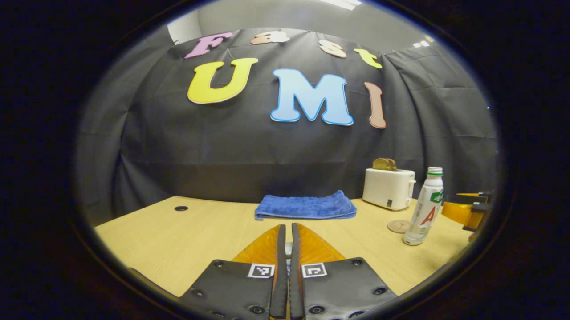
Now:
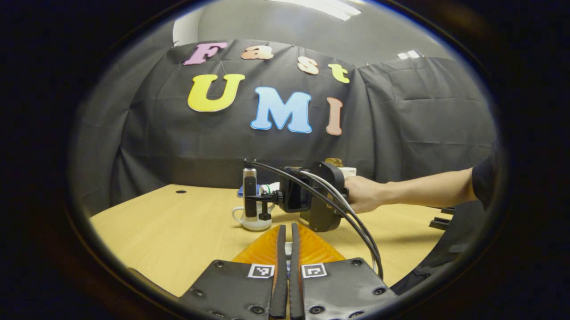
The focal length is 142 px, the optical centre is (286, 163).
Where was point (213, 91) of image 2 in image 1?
[218, 79]
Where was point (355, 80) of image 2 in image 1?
[386, 66]
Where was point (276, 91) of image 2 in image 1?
[301, 73]
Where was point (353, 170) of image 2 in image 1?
[411, 173]
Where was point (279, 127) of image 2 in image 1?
[311, 117]
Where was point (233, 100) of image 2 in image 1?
[245, 85]
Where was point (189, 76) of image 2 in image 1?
[191, 67]
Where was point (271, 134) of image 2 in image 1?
[301, 128]
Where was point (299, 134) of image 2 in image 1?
[338, 127]
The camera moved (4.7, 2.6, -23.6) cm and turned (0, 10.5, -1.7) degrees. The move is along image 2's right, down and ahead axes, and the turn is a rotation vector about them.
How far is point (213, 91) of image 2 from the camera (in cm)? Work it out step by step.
Match in image 1: (218, 79)
Lens distortion: too large to triangulate
Estimated depth ≈ 70.2 cm
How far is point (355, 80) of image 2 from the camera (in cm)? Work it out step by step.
Match in image 1: (386, 66)
Lens distortion: too large to triangulate
Estimated depth ≈ 100.3 cm
